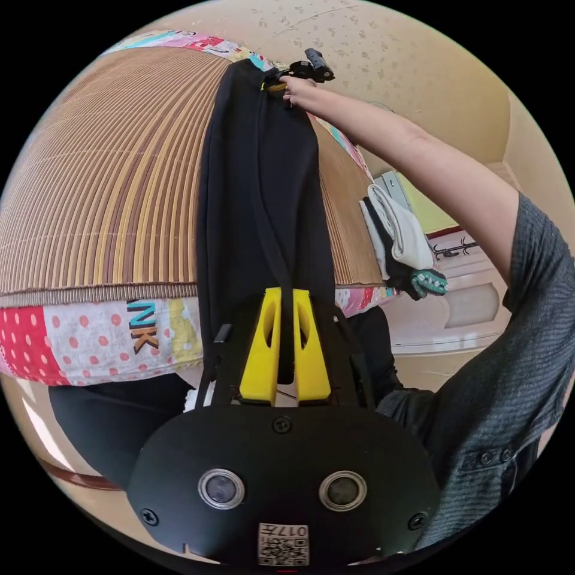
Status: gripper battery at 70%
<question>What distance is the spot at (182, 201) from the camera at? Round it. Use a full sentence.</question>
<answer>The depth of the spot at (182, 201) is 15 cm.</answer>
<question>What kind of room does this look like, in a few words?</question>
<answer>A bedroom or similar home room</answer>
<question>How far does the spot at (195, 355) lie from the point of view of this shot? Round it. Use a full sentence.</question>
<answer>The range from the camera to the spot at (195, 355) is 17 cm.</answer>
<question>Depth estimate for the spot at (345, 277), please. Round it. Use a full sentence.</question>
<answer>The depth of the spot at (345, 277) is 42 cm.</answer>
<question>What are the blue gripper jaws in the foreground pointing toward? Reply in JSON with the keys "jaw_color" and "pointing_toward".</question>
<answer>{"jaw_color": "yellow, not blue", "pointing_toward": "the black fabric"}</answer>
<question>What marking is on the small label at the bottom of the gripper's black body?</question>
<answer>The label has a QR code with a short printed code above it.</answer>
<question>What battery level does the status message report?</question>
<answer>70%</answer>
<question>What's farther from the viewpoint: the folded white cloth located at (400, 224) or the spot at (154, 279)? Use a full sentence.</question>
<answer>Seen from the camera, of the folded white cloth located at (400, 224) and the spot at (154, 279) the further one is the folded white cloth located at (400, 224).</answer>
